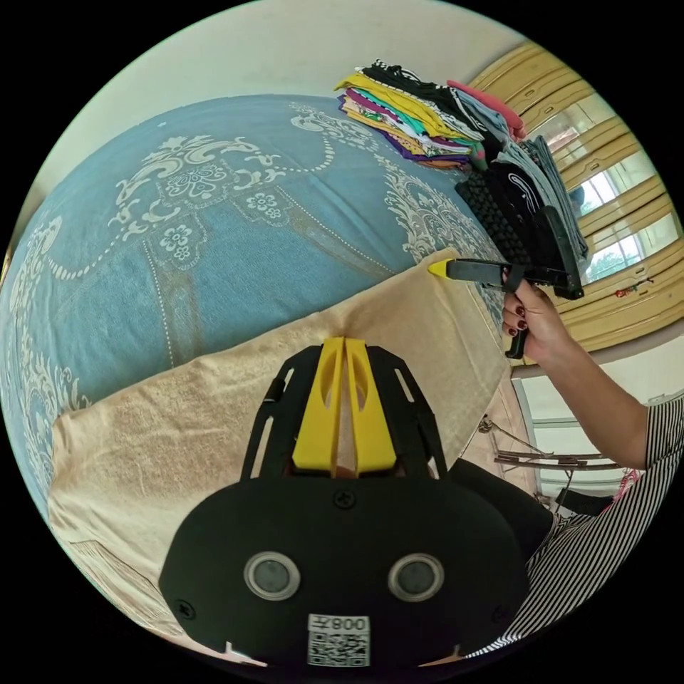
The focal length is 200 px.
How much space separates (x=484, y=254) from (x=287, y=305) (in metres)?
0.540

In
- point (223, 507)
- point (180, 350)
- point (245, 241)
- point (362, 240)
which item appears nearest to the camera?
point (223, 507)

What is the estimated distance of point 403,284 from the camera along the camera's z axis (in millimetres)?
279

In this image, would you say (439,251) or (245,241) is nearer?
(245,241)

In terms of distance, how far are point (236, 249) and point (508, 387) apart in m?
2.155

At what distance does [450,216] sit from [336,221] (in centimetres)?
36.1

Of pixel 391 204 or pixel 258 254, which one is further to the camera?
pixel 391 204

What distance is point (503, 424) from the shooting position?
1.392 m

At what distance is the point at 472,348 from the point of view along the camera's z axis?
309 mm

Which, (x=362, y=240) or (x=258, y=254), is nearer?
(x=258, y=254)

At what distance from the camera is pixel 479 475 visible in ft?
0.834

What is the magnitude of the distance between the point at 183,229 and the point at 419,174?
1.957 ft

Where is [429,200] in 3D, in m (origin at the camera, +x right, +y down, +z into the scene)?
(0.210, -0.367, 0.394)

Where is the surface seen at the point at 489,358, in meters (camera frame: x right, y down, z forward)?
(0.279, 0.019, 0.327)

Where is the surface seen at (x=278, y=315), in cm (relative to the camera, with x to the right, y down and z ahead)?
(-7.1, -3.4, 20.6)

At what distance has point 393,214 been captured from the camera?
0.321 m

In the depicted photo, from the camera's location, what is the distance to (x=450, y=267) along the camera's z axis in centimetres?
26.7

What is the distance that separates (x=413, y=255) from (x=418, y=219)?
0.379 ft

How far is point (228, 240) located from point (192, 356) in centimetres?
14.4

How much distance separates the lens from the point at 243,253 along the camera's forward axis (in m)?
0.204

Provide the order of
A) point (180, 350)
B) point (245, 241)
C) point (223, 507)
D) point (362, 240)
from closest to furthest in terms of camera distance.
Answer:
point (223, 507) < point (180, 350) < point (245, 241) < point (362, 240)

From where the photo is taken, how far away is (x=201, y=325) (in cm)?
17.3

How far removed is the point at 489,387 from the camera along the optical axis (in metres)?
0.311
